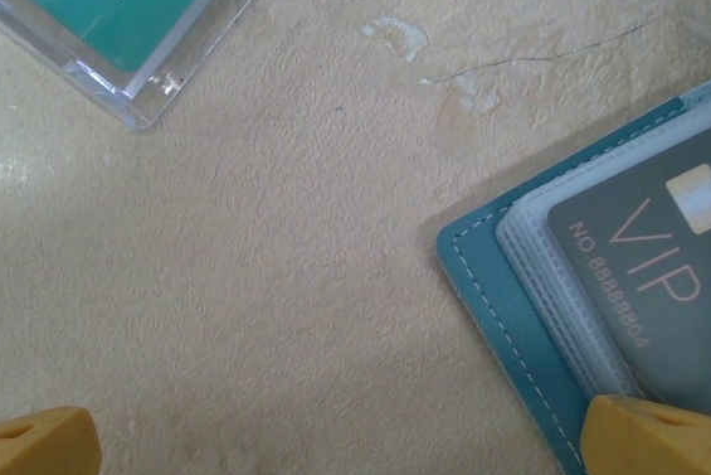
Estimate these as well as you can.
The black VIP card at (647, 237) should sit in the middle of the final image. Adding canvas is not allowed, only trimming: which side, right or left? left
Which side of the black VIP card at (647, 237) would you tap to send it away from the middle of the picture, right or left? left
